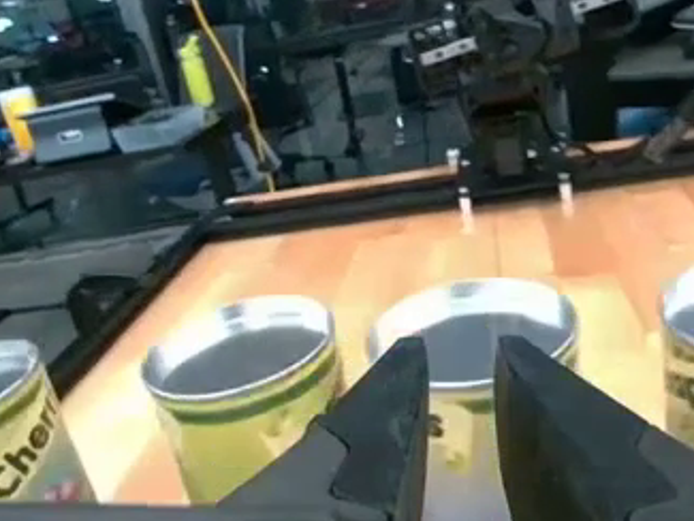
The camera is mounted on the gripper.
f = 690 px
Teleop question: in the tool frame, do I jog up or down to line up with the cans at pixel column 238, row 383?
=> down
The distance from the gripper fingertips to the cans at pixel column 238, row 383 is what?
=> 14 cm
